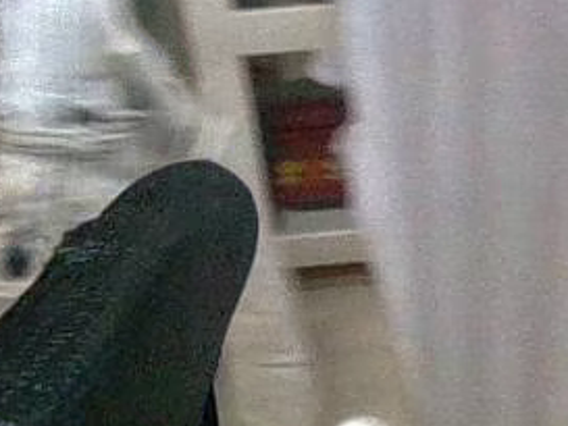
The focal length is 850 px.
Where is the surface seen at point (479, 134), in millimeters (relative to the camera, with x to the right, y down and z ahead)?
(123, -50, 524)

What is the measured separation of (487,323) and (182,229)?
1.836 feet

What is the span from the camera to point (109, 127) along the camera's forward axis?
1.222 feet

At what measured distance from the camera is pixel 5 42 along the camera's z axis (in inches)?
13.77

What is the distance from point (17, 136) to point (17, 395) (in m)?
0.315

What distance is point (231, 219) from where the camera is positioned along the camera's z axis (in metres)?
0.097

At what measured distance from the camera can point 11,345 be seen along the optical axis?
71mm

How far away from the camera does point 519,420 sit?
0.641m

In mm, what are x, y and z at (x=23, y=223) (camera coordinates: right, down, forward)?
(-109, 3, 391)

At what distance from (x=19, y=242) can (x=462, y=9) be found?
267 millimetres

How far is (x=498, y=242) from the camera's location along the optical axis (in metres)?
0.560

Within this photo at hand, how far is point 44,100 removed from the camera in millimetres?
360

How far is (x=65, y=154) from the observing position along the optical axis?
0.373 metres

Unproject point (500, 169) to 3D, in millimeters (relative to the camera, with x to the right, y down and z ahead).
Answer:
(136, -27, 523)

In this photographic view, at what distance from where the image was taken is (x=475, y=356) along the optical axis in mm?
652

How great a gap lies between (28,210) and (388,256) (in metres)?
0.331

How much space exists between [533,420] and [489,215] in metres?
0.174
